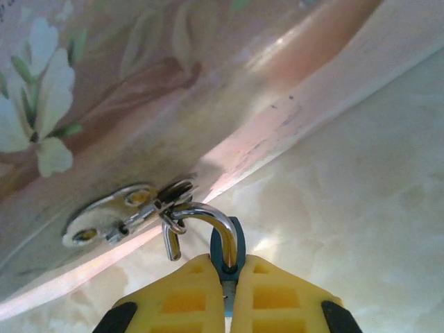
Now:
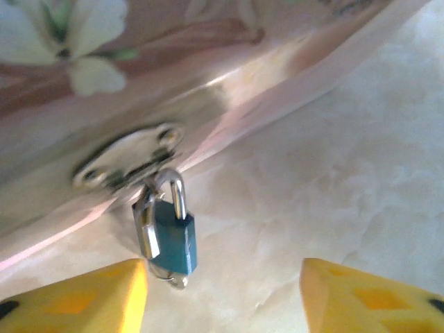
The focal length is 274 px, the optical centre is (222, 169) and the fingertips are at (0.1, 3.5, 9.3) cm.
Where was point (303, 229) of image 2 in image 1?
[376, 255]
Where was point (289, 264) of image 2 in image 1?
[350, 295]
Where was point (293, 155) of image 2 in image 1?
[366, 160]
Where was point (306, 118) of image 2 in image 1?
[388, 109]
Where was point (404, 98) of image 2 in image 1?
out of view
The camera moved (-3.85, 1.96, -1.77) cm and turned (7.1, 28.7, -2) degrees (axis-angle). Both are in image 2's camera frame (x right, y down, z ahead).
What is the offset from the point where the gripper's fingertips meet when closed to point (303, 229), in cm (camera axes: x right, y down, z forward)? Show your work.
Same point in image 1: (376, 255)
Lens distortion: small
Corrected for the turn = (376, 255) rotated by (-7.1, -28.7, 2) degrees = (225, 283)
Disparity in x = 225 - 303 = -78 px
Pixels from centre = 225 - 222 = 3 px
Depth = (focal length * move right - pixels from centre * move ahead) / disparity = (274 * (-3.85) - 3 * (-1.77)) / (-78) = (-1054.9 - (-5.31)) / (-78) = -1049.59 / (-78) = 13.5 cm
Right of the camera = (x - centre x) * depth / focal length = (303 - 222) * 13.5 / 274 = 4.0 cm
Down from the camera = (y - centre y) * depth / focal length = (229 - 169) * 13.5 / 274 = 3.0 cm
From the fingertips = (right, down, depth) - fingertips = (4.0, 3.0, 13.5) - (0.1, 3.5, 9.3) = (3.9, -0.5, 4.2) cm
Would closing now pinch that exact spot? no
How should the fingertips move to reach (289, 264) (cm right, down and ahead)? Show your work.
Same point in image 1: (350, 295)
Lens distortion: small
Corrected for the turn = (350, 295) rotated by (-7.1, -28.7, 2) degrees = (203, 327)
Disparity in x = 203 - 289 = -86 px
Pixels from centre = 203 - 222 = -19 px
Depth = (focal length * move right - pixels from centre * move ahead) / disparity = (274 * (-3.85) - (-19) * (-1.77)) / (-86) = (-1054.9 - 33.63) / (-86) = -1088.53 / (-86) = 12.7 cm
Right of the camera = (x - centre x) * depth / focal length = (289 - 222) * 12.7 / 274 = 3.1 cm
Down from the camera = (y - centre y) * depth / focal length = (264 - 169) * 12.7 / 274 = 4.4 cm
From the fingertips = (right, down, depth) - fingertips = (3.1, 4.4, 12.7) - (0.1, 3.5, 9.3) = (3.0, 0.9, 3.4) cm
Would closing now pinch that exact spot? no
